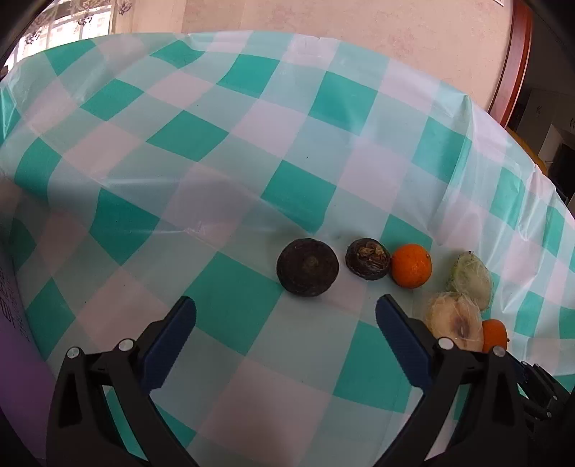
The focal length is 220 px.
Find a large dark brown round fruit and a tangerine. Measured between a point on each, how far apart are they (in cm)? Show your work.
Large dark brown round fruit: pixel (308, 266), depth ~ 14.0 cm
Tangerine: pixel (410, 260), depth ~ 15.4 cm
Gap in the image plane ~ 8.3 cm
Depth gap = 15.4 - 14.0 = 1.4 cm
Distance = sqrt(gap in the image plane**2 + depth gap**2) = sqrt(8.3**2 + 1.4**2) = 8.4 cm
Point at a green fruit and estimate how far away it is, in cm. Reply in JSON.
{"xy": [470, 278], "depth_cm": 14.6}
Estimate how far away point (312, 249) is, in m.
0.14
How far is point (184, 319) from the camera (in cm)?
9.3
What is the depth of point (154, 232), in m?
0.15
